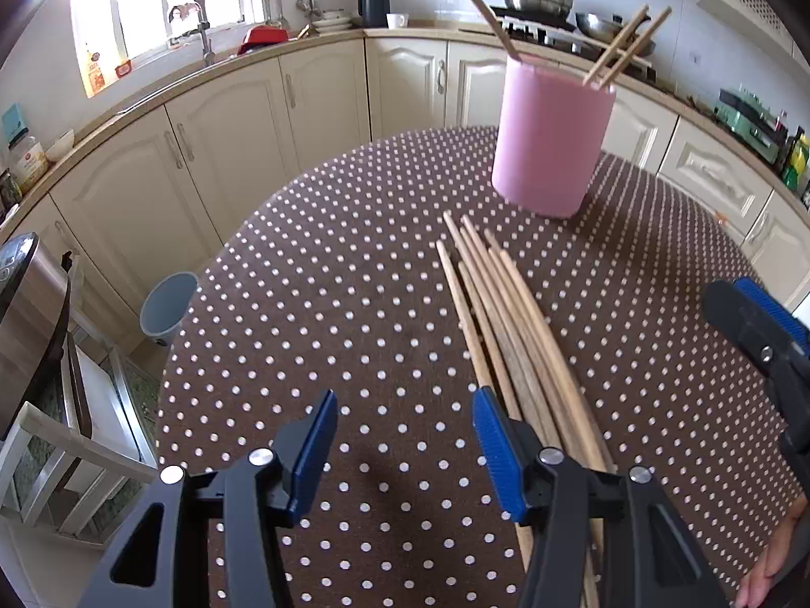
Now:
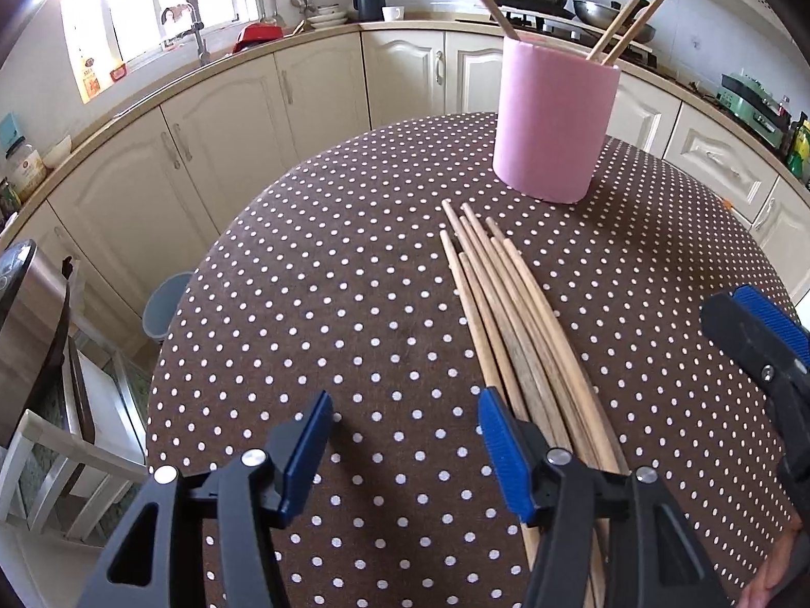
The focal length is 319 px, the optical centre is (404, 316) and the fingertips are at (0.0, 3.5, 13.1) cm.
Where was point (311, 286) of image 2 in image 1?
[321, 290]
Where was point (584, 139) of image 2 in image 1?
[579, 157]
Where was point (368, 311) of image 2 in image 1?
[375, 314]
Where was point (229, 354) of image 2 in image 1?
[241, 351]
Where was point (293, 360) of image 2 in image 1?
[304, 358]
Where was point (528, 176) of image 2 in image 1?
[525, 191]
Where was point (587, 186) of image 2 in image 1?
[580, 201]
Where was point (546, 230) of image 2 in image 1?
[540, 243]
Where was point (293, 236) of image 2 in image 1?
[303, 242]
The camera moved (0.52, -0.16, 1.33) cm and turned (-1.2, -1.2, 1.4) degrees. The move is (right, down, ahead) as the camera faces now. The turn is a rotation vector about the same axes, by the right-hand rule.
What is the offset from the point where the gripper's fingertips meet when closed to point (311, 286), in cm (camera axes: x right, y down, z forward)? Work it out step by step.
Same point in image 1: (321, 290)
Lens distortion: small
Corrected for the turn = (321, 290) rotated by (1.2, 1.2, -1.4) degrees = (327, 285)
Parallax in x = 327 - 311 = 16 px
Pixels from centre = 327 - 404 = -77 px
Depth = (focal length * move right - pixels from centre * move ahead) / parallax = (319 * 0.52 - (-77) * 1.33) / 16 = (165.88 - (-102.41)) / 16 = 268.29 / 16 = 16.8 cm
Right of the camera ~ -5.1 cm
Down from the camera ~ -1.6 cm
From the fingertips = (right, down, depth) - fingertips = (-5.1, -1.6, 16.8) - (0.0, 3.5, 13.1) = (-5.1, -5.1, 3.7) cm
Would the fingertips close on that exact spot? no
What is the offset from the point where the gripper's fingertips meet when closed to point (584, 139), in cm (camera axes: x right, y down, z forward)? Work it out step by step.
Same point in image 1: (579, 157)
Lens distortion: too large to triangulate
Depth by eye ~ 15.6 cm
Right of the camera ~ 11.5 cm
Down from the camera ~ -11.3 cm
From the fingertips = (right, down, depth) - fingertips = (11.5, -11.3, 15.6) - (0.0, 3.5, 13.1) = (11.5, -14.8, 2.5) cm
Would the fingertips close on that exact spot? no
